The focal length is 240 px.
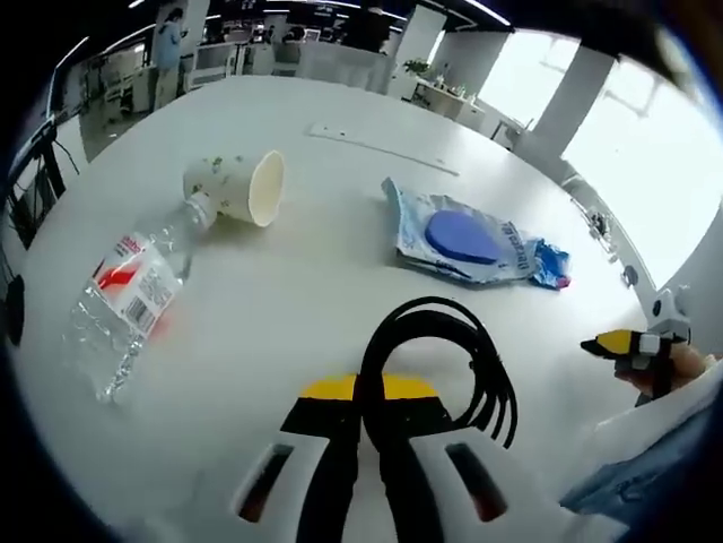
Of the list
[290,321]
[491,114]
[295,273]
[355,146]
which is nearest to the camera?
[290,321]

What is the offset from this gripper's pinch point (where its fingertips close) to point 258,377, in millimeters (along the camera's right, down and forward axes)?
(-69, 20, 7)

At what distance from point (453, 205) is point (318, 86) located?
679mm

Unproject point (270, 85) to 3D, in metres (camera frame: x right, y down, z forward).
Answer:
(-0.310, -0.580, 0.540)

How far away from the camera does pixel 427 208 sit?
0.277 meters

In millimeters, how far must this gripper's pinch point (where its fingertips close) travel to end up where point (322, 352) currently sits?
43

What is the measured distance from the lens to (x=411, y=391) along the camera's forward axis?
0.085m

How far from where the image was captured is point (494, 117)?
8.930 ft

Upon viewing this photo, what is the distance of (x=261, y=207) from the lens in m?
0.183

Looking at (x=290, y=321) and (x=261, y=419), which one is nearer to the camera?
(x=261, y=419)

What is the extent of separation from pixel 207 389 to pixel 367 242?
0.188 meters

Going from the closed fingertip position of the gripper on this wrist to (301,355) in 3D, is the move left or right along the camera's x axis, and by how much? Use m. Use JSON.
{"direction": "left", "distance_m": 0.043}

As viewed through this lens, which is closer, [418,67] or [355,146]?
[355,146]

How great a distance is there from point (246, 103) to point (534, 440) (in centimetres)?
75.6

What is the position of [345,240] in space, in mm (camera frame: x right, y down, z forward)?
(-22, -27, 224)

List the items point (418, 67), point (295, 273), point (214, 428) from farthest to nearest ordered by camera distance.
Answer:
point (418, 67) → point (295, 273) → point (214, 428)

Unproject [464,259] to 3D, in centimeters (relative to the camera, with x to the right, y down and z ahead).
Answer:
(10.8, -1.0, 25.3)

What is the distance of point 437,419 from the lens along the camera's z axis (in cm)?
6.5

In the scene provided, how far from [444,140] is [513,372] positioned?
1.915ft

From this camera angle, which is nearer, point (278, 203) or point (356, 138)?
point (278, 203)

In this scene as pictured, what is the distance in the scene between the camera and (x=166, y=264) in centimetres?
11.1

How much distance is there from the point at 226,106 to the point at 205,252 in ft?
1.443

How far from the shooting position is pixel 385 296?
0.655ft

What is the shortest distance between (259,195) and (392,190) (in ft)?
0.466

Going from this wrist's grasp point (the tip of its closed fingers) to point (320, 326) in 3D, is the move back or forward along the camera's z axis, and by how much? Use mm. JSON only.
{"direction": "forward", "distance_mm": 42}

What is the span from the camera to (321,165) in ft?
0.964

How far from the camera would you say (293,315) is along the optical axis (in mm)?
165
